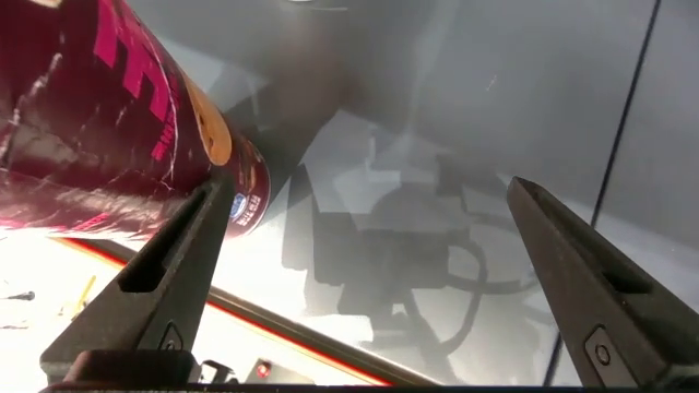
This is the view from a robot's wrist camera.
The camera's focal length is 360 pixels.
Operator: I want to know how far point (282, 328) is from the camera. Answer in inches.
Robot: 7.7in or so.
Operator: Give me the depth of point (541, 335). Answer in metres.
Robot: It's roughly 0.191m from the lens.
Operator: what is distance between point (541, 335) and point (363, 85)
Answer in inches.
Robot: Straight line: 7.0in.
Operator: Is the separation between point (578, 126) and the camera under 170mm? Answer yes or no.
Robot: no
